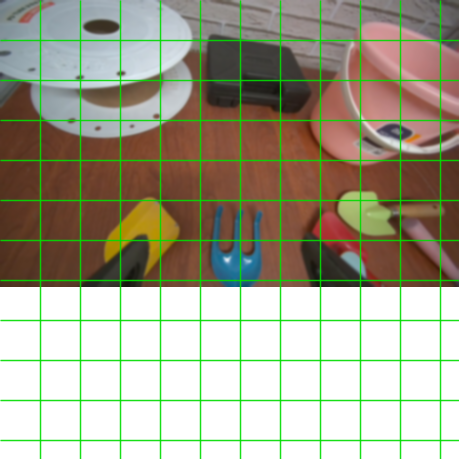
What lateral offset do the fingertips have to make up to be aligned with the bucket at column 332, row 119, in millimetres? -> I'd say 202 millimetres right.
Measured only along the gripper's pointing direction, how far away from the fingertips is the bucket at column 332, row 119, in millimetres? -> Around 231 millimetres forward.
